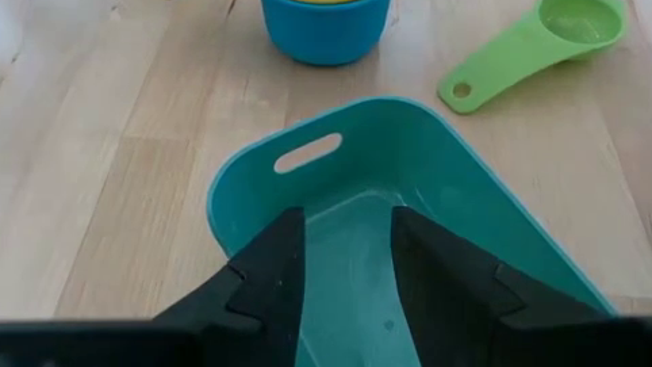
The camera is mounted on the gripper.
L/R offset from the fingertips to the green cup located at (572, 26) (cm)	right 15.4
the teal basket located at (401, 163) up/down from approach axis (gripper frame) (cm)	down 2.2
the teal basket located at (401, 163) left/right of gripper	right
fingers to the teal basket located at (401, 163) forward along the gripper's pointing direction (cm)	10.1
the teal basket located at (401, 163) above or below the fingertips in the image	above
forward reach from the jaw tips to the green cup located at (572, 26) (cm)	19.5
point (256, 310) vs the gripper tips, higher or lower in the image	lower
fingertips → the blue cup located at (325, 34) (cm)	16.3
